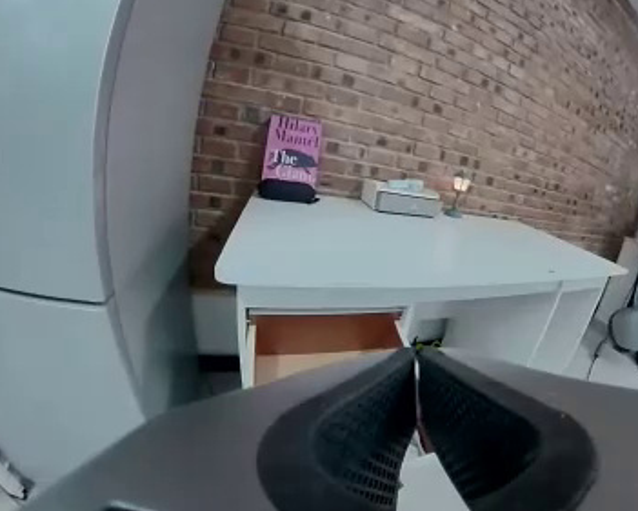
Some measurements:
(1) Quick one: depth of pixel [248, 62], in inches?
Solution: I'd say 30.3in.
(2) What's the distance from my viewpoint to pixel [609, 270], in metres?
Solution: Its depth is about 0.593m.
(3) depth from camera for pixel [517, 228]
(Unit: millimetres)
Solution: Looks like 985mm.
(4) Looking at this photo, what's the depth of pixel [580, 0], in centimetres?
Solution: Close to 65.8cm.
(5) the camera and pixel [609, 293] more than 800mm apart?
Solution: Yes.
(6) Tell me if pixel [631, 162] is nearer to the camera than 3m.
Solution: Yes.
